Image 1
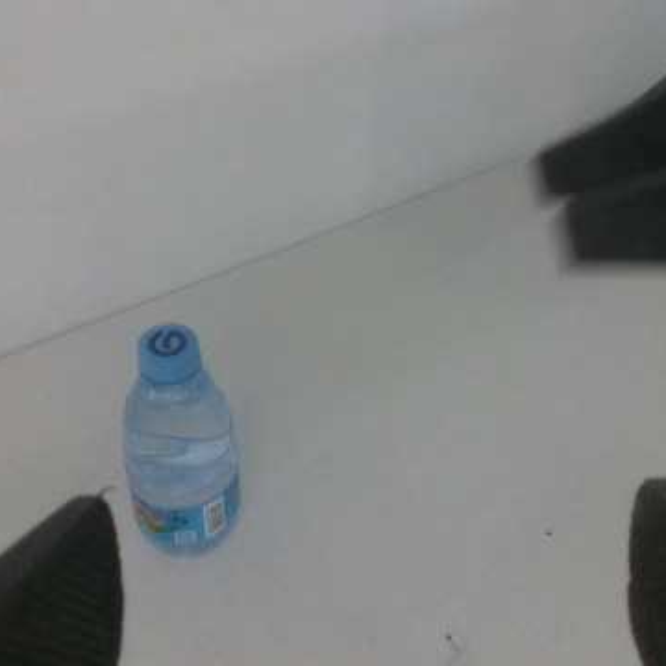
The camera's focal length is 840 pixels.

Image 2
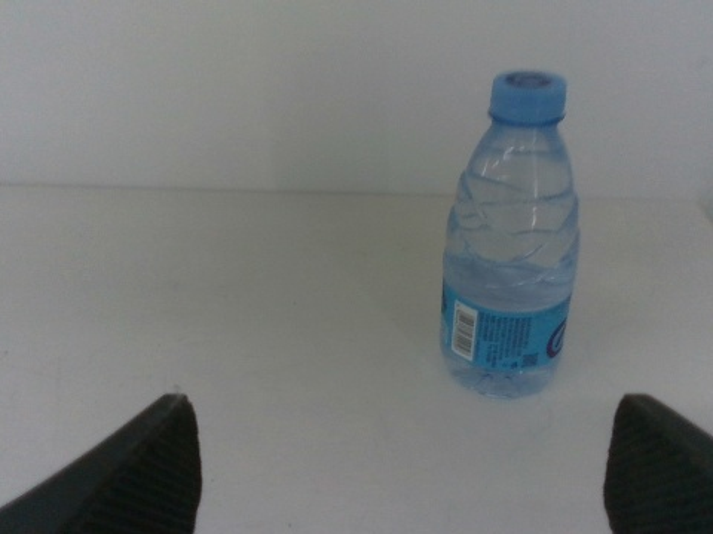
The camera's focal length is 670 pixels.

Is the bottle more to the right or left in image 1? Left.
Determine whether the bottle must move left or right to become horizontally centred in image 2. Left.
